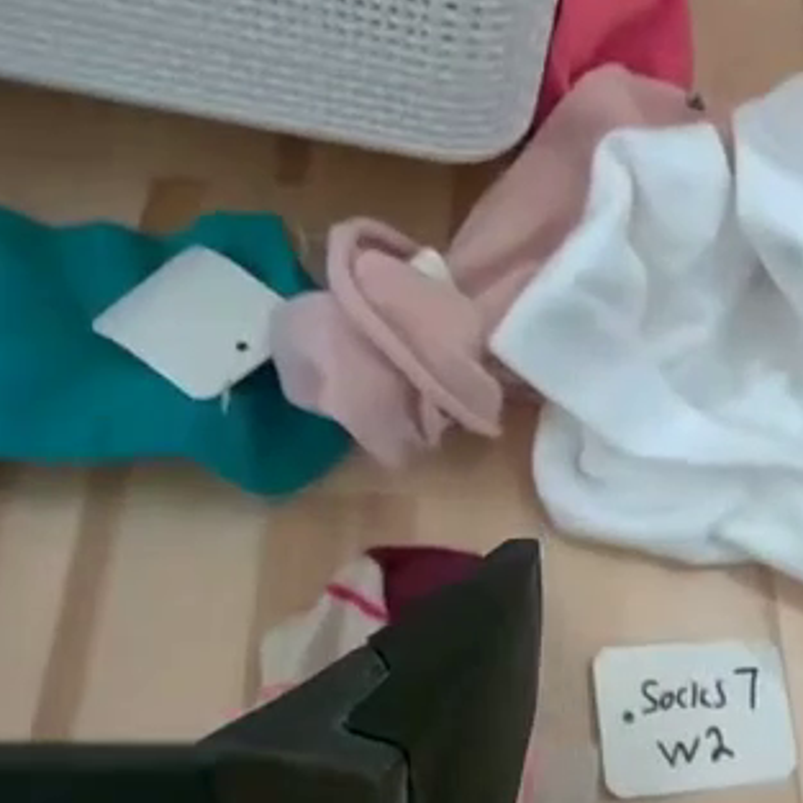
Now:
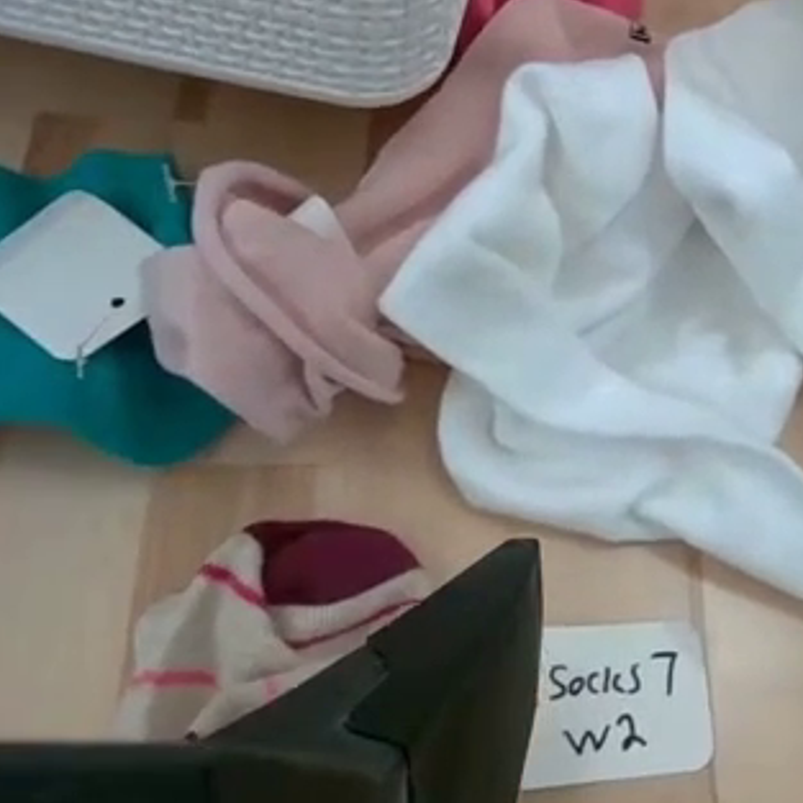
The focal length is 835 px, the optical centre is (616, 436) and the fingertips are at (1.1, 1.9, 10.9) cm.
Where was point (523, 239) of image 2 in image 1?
[617, 284]
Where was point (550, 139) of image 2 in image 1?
[636, 196]
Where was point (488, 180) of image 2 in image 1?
[587, 231]
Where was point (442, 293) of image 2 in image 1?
[548, 332]
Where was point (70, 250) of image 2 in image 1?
[195, 299]
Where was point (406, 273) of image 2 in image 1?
[516, 314]
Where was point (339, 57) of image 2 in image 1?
[441, 118]
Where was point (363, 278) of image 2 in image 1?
[475, 319]
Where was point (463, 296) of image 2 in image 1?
[565, 335]
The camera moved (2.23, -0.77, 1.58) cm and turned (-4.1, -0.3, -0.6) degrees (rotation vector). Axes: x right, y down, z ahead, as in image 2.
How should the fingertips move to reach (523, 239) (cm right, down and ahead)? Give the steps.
Match in image 1: (617, 284)
Lens distortion: small
Without the rotation = (617, 284) rotated by (4.1, 0.3, 0.6) degrees = (623, 221)
Parallax in x = 623 − 523 = 100 px
Pixels from centre = 623 − 616 = 7 px
Depth = (focal length × move right − pixels from centre × move ahead) / parallax = (835 × 2.23 − 7 × 1.58) / 100 = (1862.05 − 11.06) / 100 = 1850.99 / 100 = 18.5 cm
Right of the camera = (x − centre x) × depth / focal length = (523 − 616) × 18.5 / 835 = -2.1 cm
Down from the camera = (y − centre y) × depth / focal length = (239 − 436) × 18.5 / 835 = -4.4 cm
From the fingertips = (right, down, depth) − fingertips = (-2.1, -4.4, 18.5) − (1.1, 1.9, 10.9) = (-3.2, -6.3, 7.6) cm
Would closing now pinch that exact spot? no
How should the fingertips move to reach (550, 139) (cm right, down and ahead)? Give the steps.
Match in image 1: (636, 196)
Lens distortion: small
Without the rotation = (636, 196) rotated by (4.1, 0.3, 0.6) degrees = (644, 130)
Parallax in x = 644 − 550 = 94 px
Pixels from centre = 644 − 616 = 28 px
Depth = (focal length × move right − pixels from centre × move ahead) / parallax = (835 × 2.23 − 28 × 1.58) / 94 = (1862.05 − 44.24) / 94 = 1817.81 / 94 = 19.3 cm
Right of the camera = (x − centre x) × depth / focal length = (550 − 616) × 19.3 / 835 = -1.5 cm
Down from the camera = (y − centre y) × depth / focal length = (139 − 436) × 19.3 / 835 = -6.9 cm
From the fingertips = (right, down, depth) − fingertips = (-1.5, -6.9, 19.3) − (1.1, 1.9, 10.9) = (-2.6, -8.8, 8.4) cm
Would closing now pinch that exact spot? no
